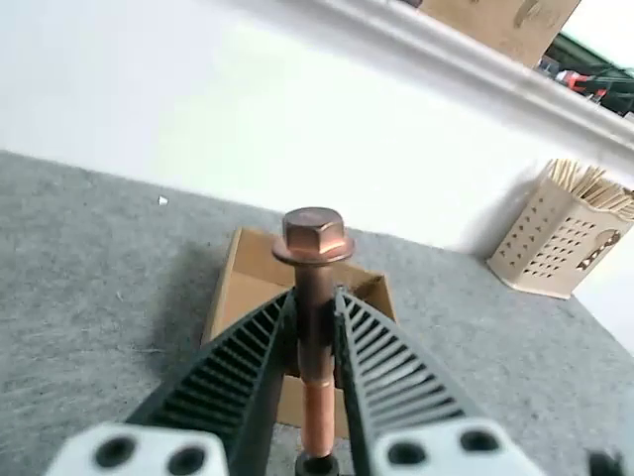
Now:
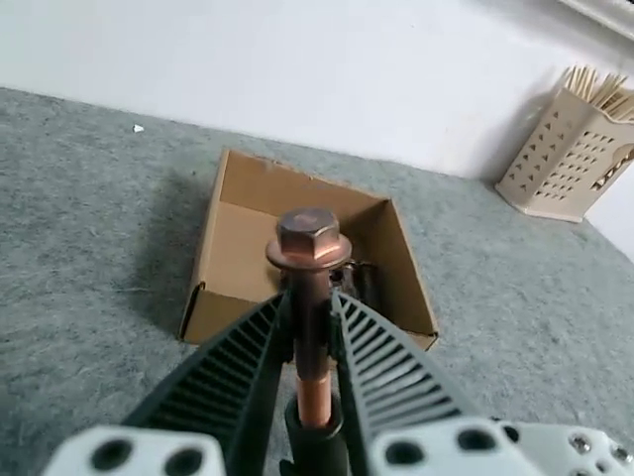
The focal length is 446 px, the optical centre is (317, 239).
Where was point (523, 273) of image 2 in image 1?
[508, 348]
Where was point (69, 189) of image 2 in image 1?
[101, 256]
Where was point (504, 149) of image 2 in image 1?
[494, 228]
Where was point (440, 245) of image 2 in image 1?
[430, 318]
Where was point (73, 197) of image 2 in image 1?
[104, 263]
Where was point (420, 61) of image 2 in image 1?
[416, 151]
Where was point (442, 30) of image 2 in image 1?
[436, 125]
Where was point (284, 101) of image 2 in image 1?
[293, 180]
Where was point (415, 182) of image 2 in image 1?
[410, 256]
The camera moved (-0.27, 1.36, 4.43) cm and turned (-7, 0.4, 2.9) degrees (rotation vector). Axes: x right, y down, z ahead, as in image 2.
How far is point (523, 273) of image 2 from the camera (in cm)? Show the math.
Same point in image 1: (508, 348)
Lens distortion: small
With the camera's turn undone = (508, 348) rotated by (7, -0.4, -2.9) degrees = (504, 282)
Shift in x = 504 − 523 = -19 px
Pixels from centre = 504 − 317 = 187 px
Depth = (focal length × move right − pixels from centre × move ahead) / shift = (446 × (-0.27) − 187 × 4.43) / (-19) = (-120.42 − 828.41) / (-19) = -948.83 / (-19) = 49.9 cm
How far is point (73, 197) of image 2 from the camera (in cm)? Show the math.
Same point in image 1: (104, 263)
Lens distortion: small
With the camera's turn undone = (104, 263) rotated by (7, -0.4, -2.9) degrees = (100, 219)
Shift in x = 100 − 73 = 27 px
Pixels from centre = 100 − 317 = -217 px
Depth = (focal length × move right − pixels from centre × move ahead) / shift = (446 × (-0.27) − (-217) × 4.43) / 27 = (-120.42 − (-961.31)) / 27 = 840.89 / 27 = 31.1 cm
